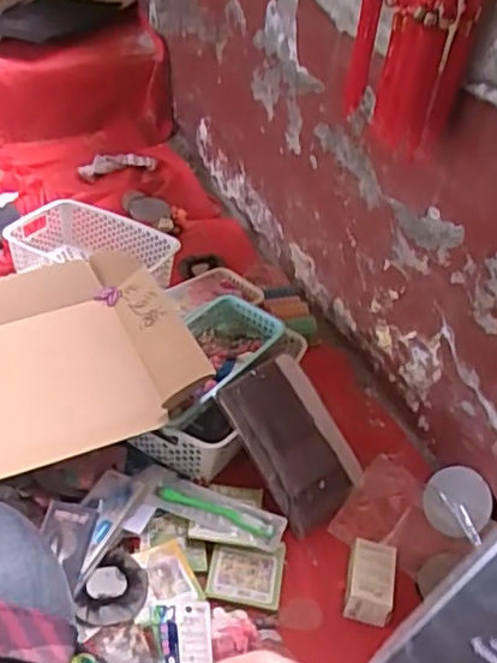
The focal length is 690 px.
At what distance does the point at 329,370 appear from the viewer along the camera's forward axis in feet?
3.846

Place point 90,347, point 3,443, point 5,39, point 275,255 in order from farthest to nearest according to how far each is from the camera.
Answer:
point 5,39 → point 275,255 → point 90,347 → point 3,443

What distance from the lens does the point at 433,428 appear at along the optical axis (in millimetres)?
1027

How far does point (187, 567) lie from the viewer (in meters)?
0.854

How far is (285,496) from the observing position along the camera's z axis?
0.914 metres

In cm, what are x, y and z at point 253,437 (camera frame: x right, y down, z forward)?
(0.7, 14.3, 92.7)

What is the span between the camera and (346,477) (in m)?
0.967

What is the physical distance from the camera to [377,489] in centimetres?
99.3

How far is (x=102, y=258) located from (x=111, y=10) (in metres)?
1.021

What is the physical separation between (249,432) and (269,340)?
0.571ft

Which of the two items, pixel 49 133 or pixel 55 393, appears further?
pixel 49 133

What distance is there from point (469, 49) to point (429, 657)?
0.697 m

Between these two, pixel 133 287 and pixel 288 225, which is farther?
pixel 288 225

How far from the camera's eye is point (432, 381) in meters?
0.999

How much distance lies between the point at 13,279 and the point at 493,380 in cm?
76.0

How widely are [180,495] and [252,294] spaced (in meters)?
0.449

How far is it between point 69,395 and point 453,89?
2.184 feet

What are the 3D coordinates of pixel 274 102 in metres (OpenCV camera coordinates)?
(0.045, -0.407, 1.242)

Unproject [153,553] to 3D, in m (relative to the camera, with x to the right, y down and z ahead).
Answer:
(-0.120, 0.279, 0.855)

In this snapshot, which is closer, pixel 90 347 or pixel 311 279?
pixel 90 347

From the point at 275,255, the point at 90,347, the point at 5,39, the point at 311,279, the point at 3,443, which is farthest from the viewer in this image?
the point at 5,39

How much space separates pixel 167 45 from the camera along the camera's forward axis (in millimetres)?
1730

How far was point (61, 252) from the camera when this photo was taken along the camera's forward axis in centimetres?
136.3
